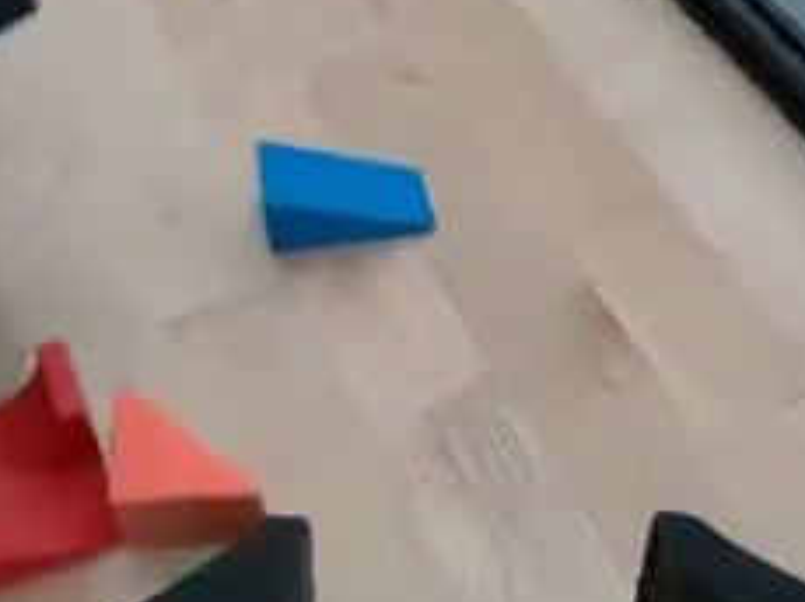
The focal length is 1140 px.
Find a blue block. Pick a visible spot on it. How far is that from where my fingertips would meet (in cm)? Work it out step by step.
Where the fingertips would meet: pixel (499, 554), depth ≈ 10.9 cm
Blue block: pixel (334, 197), depth ≈ 39.1 cm
Ahead = object depth − fingertip depth = 39.1 − 10.9 = 28.2 cm
Right of the fingertips ≈ -2.9 cm
Down from the fingertips ≈ -7.5 cm
Distance = √(ahead² + right² + down²) = √(28.2² + (-2.9)² + (-7.5)²) = 29.3 cm
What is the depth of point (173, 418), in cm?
32.6
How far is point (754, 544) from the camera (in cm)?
33.2
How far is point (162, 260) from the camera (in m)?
0.397
